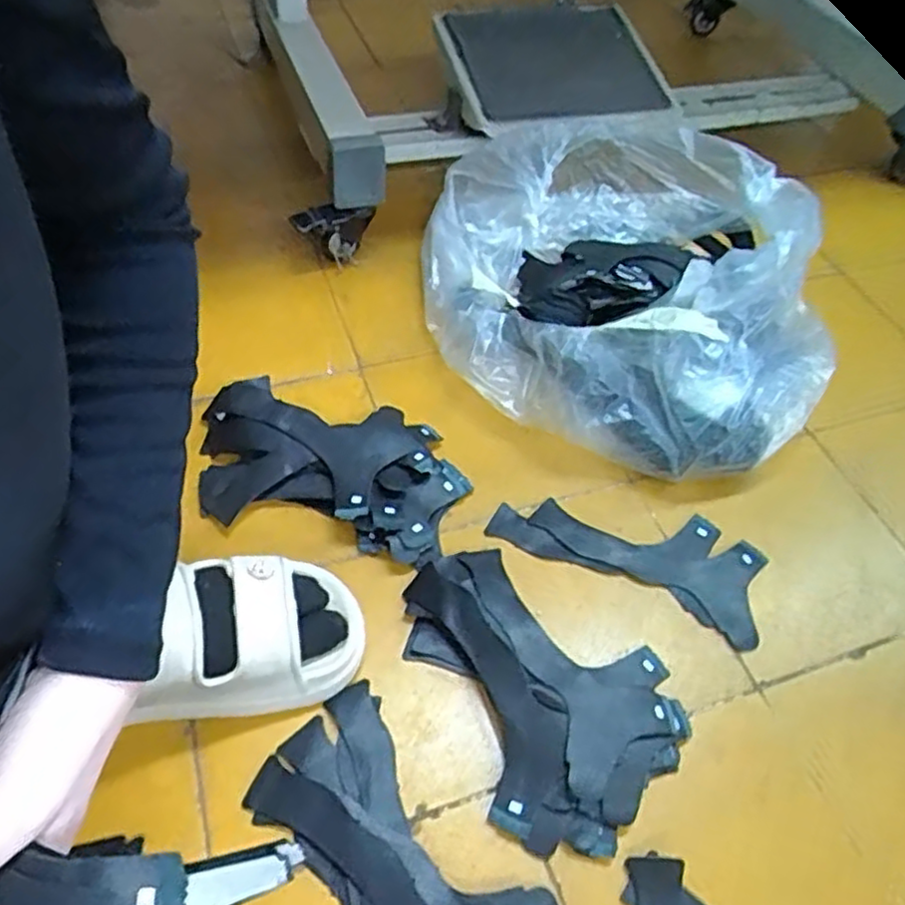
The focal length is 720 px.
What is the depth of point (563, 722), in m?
0.507
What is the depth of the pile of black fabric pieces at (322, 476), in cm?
61.9
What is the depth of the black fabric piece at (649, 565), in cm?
60.8
